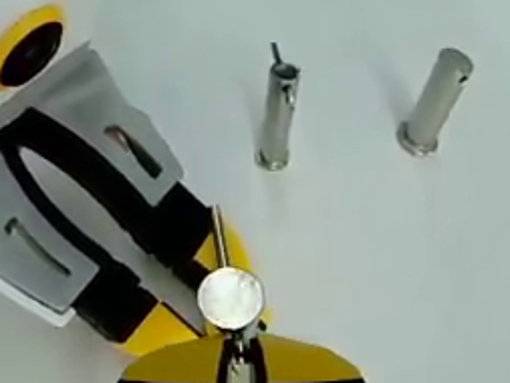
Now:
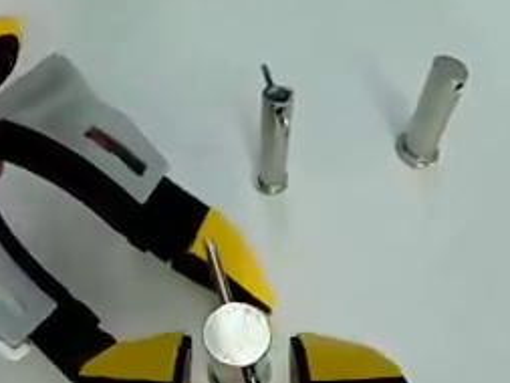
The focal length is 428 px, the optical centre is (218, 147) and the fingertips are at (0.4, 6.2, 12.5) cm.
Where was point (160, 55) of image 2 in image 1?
[169, 27]
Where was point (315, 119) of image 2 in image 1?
[320, 99]
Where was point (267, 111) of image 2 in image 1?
[273, 88]
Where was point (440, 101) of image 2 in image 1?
[444, 92]
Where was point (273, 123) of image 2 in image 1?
[278, 100]
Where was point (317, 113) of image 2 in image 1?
[323, 93]
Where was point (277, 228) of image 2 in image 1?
[275, 204]
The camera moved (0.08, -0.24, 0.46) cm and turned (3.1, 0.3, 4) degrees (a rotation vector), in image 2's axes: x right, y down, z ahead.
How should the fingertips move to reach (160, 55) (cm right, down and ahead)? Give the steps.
Match in image 1: (169, 27)
Lens distortion: small
With the camera's turn undone = (169, 27) rotated by (-3.1, -0.3, -4) degrees = (160, 55)
Shift in x = 160 - 160 = 0 px, too small to triangulate
Estimated depth ≈ 30.3 cm
Right of the camera = (x - centre x) × depth / focal length = (160 - 218) × 30.3 / 428 = -4.1 cm
Down from the camera = (y - centre y) × depth / focal length = (55 - 147) × 30.3 / 428 = -6.5 cm
Offset = (right, down, depth) - fingertips = (-4.1, -6.5, 30.3) - (0.4, 6.2, 12.5) = (-4.5, -12.7, 17.8) cm
Is that point where the fingertips would close? no
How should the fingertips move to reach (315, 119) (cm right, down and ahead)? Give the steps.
Match in image 1: (320, 99)
Lens distortion: small
With the camera's turn undone = (320, 99) rotated by (-3.1, -0.3, -4) degrees = (314, 115)
Shift in y = 115 - 119 = -4 px, too small to triangulate
Estimated depth ≈ 25.4 cm
Right of the camera ≈ 5.9 cm
Down from the camera ≈ -1.6 cm
Offset = (right, down, depth) - fingertips = (5.9, -1.6, 25.4) - (0.4, 6.2, 12.5) = (5.5, -7.8, 12.9) cm
Is that point where the fingertips would close? no
